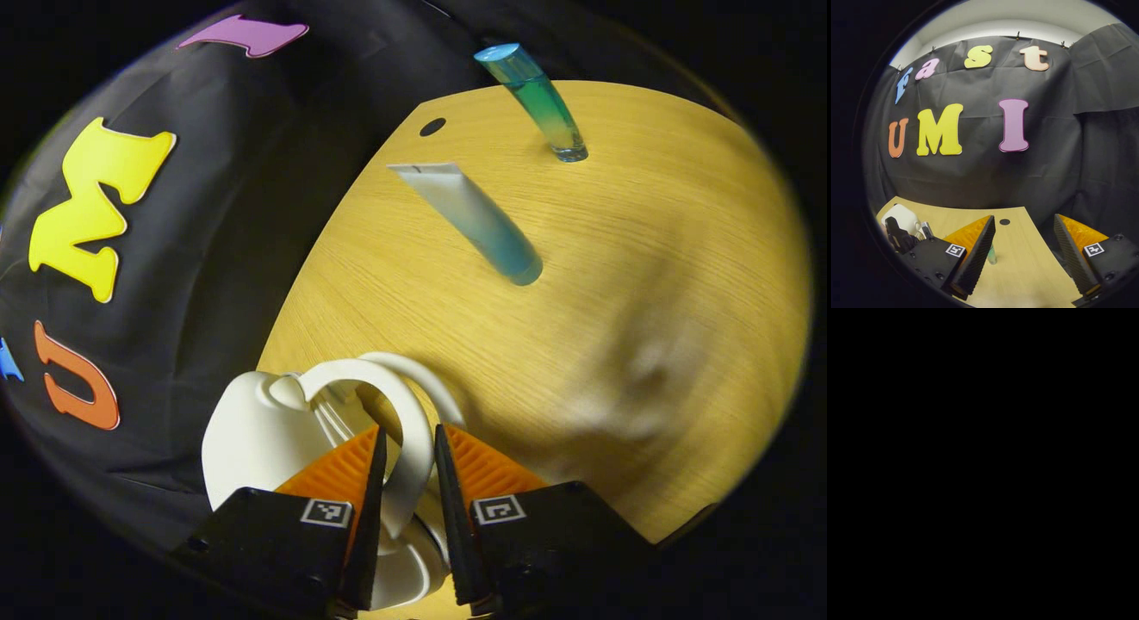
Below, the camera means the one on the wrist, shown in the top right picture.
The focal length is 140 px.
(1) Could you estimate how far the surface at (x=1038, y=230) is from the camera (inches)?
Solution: 30.4 in
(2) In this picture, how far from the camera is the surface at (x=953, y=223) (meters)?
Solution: 0.623 m
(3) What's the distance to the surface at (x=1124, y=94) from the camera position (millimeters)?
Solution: 334 mm
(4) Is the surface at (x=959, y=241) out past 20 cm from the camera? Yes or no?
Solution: No
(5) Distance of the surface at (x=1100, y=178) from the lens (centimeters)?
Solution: 55.8 cm
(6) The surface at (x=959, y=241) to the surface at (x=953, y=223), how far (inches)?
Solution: 25.6 in
